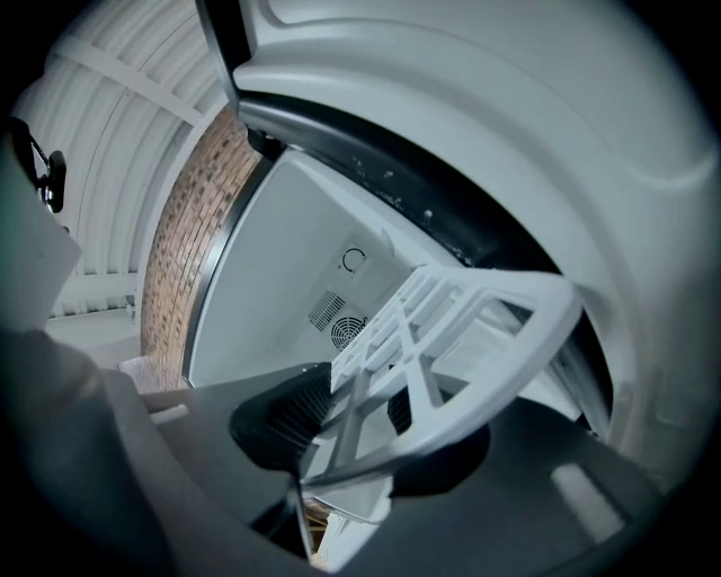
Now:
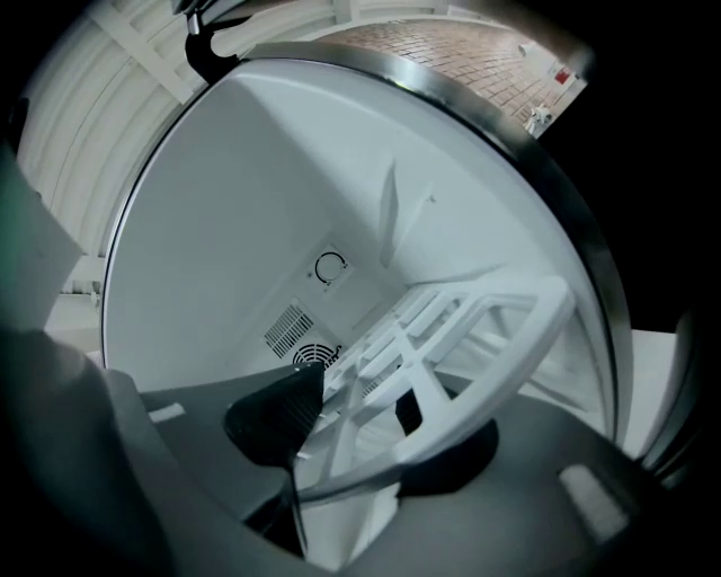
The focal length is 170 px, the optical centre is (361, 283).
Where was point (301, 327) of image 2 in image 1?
[336, 306]
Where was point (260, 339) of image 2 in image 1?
[305, 319]
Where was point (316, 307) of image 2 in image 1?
[345, 290]
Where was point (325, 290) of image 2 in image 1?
[351, 276]
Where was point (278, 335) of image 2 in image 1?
[319, 314]
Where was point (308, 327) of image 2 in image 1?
[341, 305]
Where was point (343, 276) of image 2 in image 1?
[364, 265]
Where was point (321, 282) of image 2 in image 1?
[348, 271]
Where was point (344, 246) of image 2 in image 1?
[362, 243]
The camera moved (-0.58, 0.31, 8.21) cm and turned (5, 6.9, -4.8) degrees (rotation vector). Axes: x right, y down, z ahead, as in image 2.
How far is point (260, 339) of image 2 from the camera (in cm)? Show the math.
In image 1: (305, 319)
Lens distortion: too large to triangulate
Depth ≈ 25.3 cm
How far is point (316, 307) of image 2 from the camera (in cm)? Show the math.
In image 1: (345, 290)
Lens distortion: small
Corrected for the turn = (345, 290) rotated by (-5, -6.9, 4.8) degrees = (323, 303)
Disparity in x = 323 - 316 = 7 px, too small to triangulate
Depth ≈ 24.4 cm
